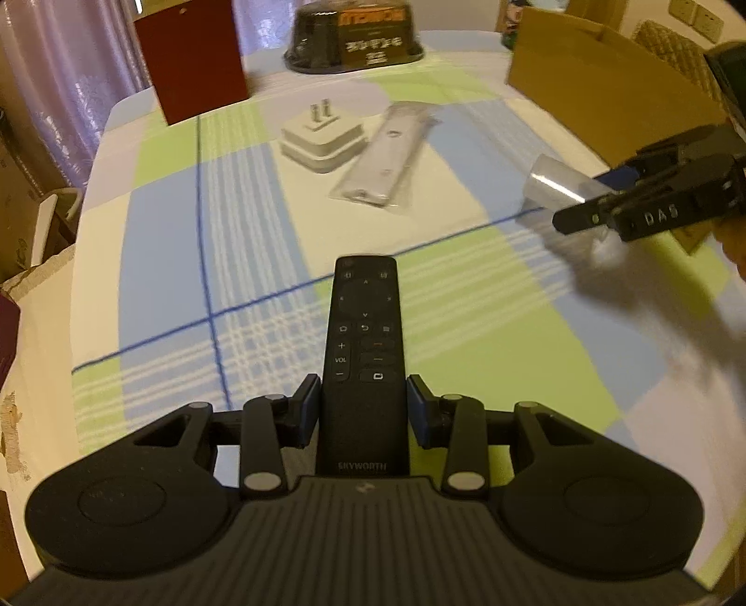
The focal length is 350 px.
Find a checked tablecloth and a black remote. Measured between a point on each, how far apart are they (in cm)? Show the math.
Checked tablecloth: at (168, 243), depth ~ 23.8 cm
Black remote: at (365, 345), depth ~ 15.8 cm
Offset across the image ~ 16.6 cm
Depth offset = 23.8 - 15.8 = 8.0 cm
Distance = sqrt(offset across the image**2 + depth offset**2) = sqrt(16.6**2 + 8.0**2) = 18.4 cm
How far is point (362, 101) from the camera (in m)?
0.34
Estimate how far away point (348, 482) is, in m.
0.06
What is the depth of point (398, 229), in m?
0.25
